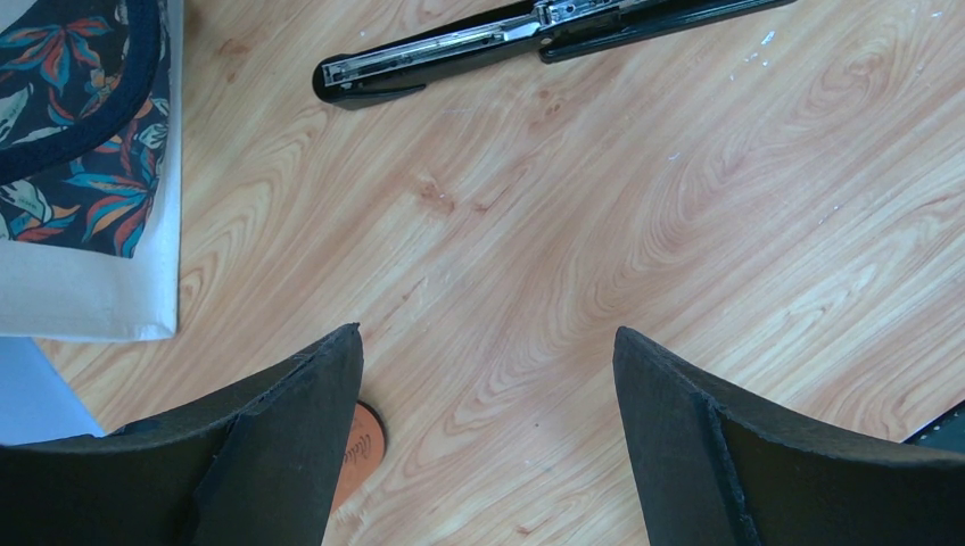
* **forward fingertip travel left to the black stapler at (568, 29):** 19.6 cm.
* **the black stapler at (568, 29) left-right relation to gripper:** Right.
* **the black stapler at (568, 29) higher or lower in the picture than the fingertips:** Higher.
